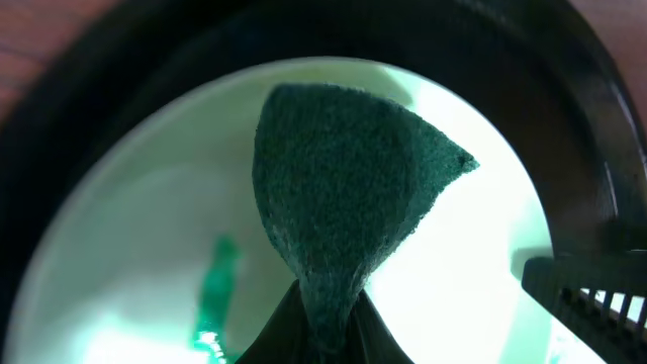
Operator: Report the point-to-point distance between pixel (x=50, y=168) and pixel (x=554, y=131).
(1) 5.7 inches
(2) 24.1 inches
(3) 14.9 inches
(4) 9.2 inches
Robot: 4
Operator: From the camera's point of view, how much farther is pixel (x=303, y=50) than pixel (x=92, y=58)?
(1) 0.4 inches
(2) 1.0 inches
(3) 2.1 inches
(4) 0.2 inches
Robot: 2
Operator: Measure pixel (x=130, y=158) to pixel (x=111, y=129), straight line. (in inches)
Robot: 0.5 inches
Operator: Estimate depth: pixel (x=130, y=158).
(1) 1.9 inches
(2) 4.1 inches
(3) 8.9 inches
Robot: 2
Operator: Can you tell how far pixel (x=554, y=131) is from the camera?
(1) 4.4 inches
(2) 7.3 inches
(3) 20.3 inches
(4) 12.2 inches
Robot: 2
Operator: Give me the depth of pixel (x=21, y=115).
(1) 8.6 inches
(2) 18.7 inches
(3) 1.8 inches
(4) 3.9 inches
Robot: 4
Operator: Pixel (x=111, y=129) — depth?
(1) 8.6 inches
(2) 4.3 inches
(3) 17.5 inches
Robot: 2
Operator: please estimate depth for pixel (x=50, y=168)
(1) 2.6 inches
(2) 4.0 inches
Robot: 2
